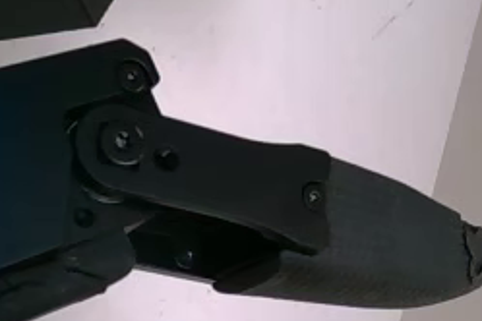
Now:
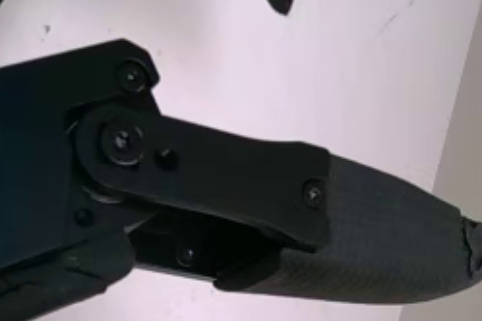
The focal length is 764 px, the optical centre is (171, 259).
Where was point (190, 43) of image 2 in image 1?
[188, 42]
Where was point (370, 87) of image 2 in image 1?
[370, 88]
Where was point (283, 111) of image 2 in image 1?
[282, 110]
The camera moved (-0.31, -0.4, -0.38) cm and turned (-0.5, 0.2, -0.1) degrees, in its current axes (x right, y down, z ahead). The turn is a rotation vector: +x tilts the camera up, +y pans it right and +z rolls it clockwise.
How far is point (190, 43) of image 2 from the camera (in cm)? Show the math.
Match in image 1: (188, 42)
Lens distortion: small
With the camera's turn undone = (188, 42) rotated by (0.5, -0.2, 0.1) degrees = (186, 35)
Parallax in y = 35 - 43 = -8 px, too small to triangulate
Estimated depth ≈ 37.3 cm
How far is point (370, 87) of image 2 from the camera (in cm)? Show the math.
Match in image 1: (370, 88)
Lens distortion: small
With the camera's turn undone = (370, 88) rotated by (0.5, -0.2, 0.1) degrees = (368, 81)
Parallax in y = 81 - 87 = -6 px, too small to triangulate
Estimated depth ≈ 60.5 cm
